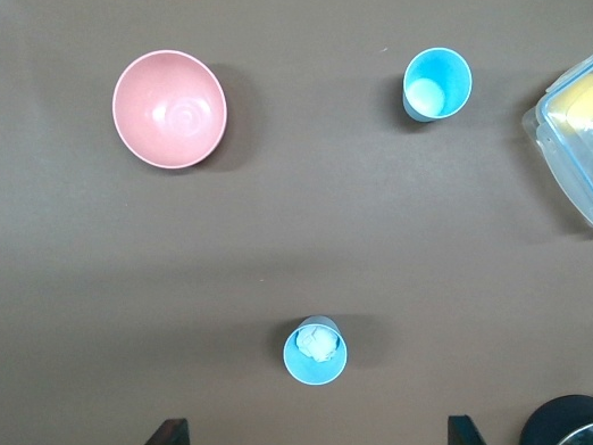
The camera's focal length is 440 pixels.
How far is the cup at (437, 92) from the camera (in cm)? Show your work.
Physical span ≈ 8.8 cm
Edge pixels: (437, 48), (437, 118)
Span in pixels = 118 - 48 = 70 px
Distance from the camera = focal length × physical span / span in pixels = 440 × 8.8 / 70 = 55.3 cm
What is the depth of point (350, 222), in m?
0.586
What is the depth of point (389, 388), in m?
0.618
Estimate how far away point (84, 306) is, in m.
0.597
